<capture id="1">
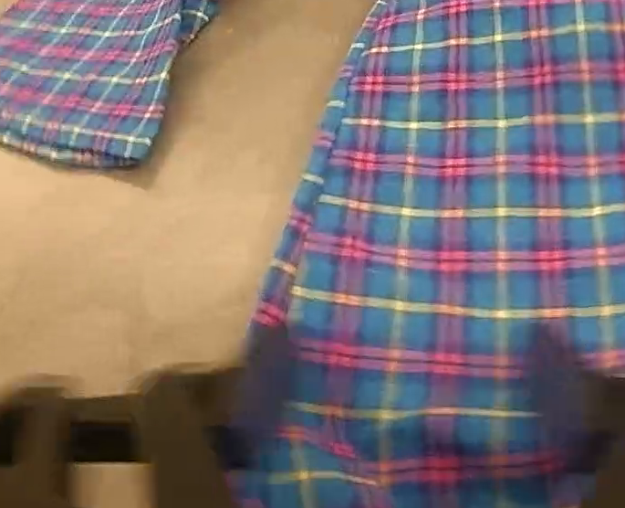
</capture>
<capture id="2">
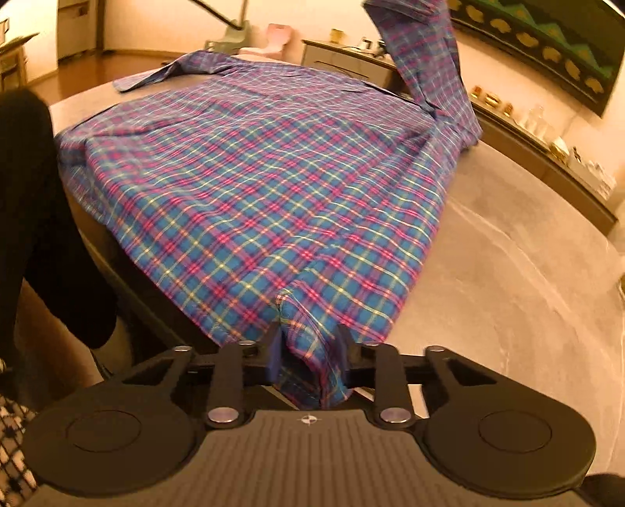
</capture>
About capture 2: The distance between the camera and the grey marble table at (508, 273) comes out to 26 cm.
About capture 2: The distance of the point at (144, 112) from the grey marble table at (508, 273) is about 50 cm.
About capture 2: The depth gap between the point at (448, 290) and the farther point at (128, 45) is 241 cm.
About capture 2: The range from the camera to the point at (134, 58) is 249 cm.
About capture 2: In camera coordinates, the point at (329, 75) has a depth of 59 cm.
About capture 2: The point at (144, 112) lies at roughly 32 cm from the camera.
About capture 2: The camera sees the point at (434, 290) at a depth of 23 cm.
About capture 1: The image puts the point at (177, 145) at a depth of 25 cm.
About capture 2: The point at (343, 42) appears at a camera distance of 166 cm.
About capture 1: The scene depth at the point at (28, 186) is 25 cm.
